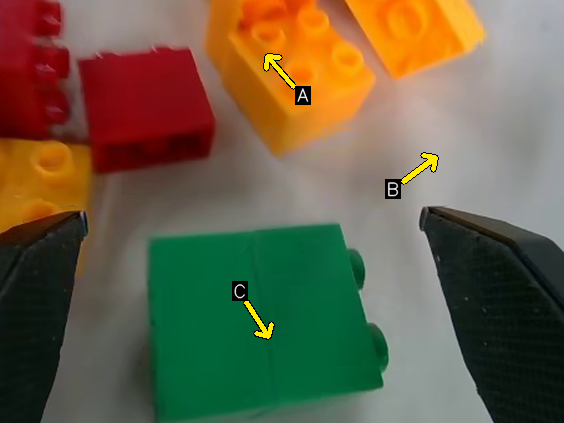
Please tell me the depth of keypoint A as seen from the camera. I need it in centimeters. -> ~13.4 cm.
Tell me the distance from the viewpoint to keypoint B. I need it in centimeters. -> ~15.9 cm.
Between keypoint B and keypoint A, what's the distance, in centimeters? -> ~6.3 cm.
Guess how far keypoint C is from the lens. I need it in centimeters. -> ~9.3 cm.
